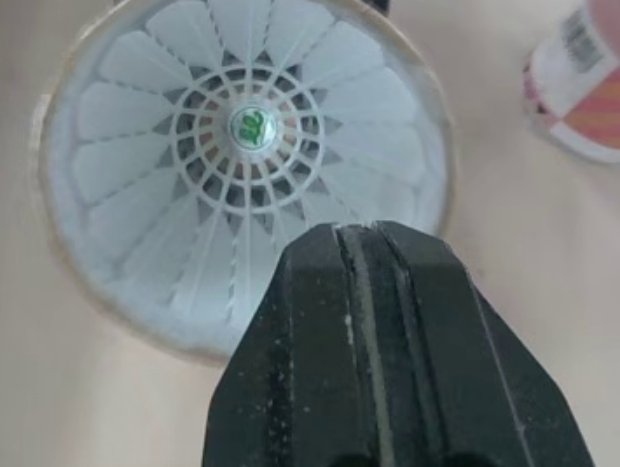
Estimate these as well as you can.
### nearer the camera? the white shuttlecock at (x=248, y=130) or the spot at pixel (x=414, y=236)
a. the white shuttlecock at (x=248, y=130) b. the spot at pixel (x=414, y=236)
b

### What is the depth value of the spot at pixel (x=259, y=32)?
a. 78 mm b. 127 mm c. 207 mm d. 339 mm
b

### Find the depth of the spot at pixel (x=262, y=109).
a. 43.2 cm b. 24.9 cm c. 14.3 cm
c

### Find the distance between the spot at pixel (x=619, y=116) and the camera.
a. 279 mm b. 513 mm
a

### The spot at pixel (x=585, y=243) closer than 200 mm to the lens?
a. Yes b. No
b

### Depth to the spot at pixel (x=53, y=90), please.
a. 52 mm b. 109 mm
b

